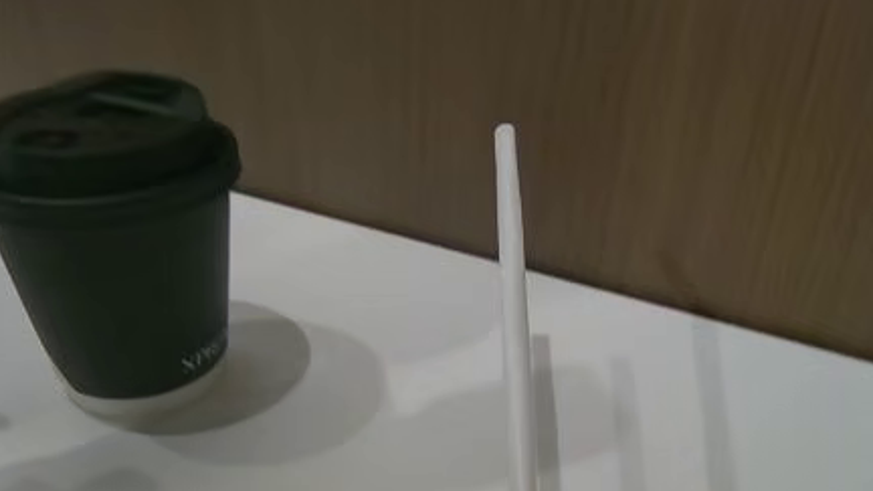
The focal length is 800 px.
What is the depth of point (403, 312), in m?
0.375
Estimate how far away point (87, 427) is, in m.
0.294
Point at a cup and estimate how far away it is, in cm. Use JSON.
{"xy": [98, 176], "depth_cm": 23.7}
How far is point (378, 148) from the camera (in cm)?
41.8
